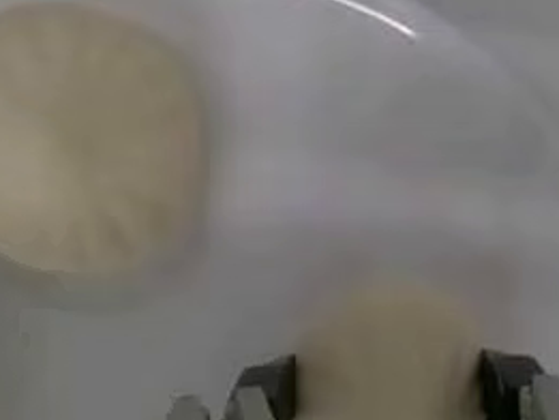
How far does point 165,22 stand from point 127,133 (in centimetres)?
3.9

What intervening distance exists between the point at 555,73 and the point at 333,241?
0.11 metres

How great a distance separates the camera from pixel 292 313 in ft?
0.79

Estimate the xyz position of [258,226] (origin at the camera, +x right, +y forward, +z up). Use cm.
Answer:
(-0.7, 24.1, -0.5)

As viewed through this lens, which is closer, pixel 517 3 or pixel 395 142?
pixel 395 142

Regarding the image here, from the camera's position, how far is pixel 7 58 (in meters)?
0.22

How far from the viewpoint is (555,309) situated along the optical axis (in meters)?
0.24

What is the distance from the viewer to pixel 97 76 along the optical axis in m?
0.22

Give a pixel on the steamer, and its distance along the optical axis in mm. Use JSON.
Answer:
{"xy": [305, 127], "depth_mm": 241}

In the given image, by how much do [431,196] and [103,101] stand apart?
113 millimetres

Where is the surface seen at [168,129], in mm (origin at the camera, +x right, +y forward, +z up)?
(-34, 227, 25)

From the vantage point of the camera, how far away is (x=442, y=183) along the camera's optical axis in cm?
24.4

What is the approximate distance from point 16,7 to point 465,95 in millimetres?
147

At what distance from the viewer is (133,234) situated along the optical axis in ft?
0.74

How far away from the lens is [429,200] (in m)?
0.24

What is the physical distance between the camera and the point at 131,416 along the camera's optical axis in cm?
23.3

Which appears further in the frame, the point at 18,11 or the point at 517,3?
the point at 517,3
